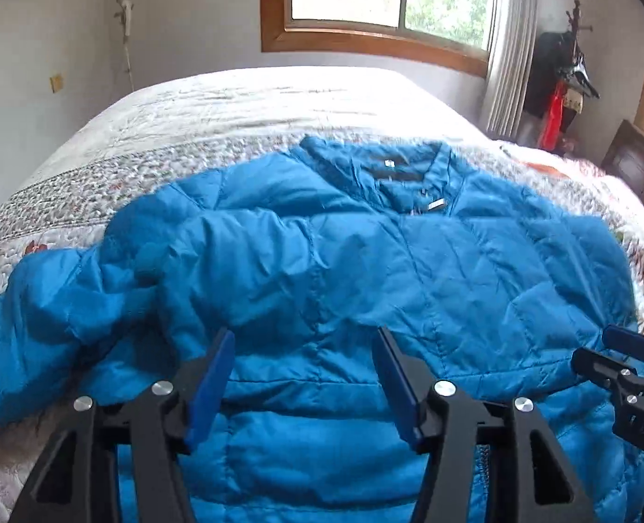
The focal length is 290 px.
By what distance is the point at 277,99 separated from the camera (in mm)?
531

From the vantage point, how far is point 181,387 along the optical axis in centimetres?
7.0

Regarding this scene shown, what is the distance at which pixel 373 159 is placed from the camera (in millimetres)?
301

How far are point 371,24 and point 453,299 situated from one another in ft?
5.902

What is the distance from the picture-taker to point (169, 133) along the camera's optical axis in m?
0.418

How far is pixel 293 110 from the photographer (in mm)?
482

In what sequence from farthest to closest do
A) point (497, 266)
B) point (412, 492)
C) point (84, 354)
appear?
point (497, 266), point (84, 354), point (412, 492)

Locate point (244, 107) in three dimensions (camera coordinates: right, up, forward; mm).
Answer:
(-150, 309, 497)

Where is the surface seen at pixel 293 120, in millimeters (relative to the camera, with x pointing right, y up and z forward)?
(-45, 238, 440)

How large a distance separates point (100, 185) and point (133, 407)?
0.393 metres

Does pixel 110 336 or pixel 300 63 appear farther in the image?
pixel 300 63

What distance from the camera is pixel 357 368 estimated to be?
13.8 centimetres

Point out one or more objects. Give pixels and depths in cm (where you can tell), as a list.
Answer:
- window [390, 0]
- bed [208, 97]: 57.0 cm
- jacket [349, 261]: 17.1 cm

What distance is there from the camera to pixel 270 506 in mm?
96

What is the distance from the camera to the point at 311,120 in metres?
0.442

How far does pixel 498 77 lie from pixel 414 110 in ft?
4.751

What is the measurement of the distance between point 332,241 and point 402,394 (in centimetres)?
11.3

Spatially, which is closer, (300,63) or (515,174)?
(515,174)
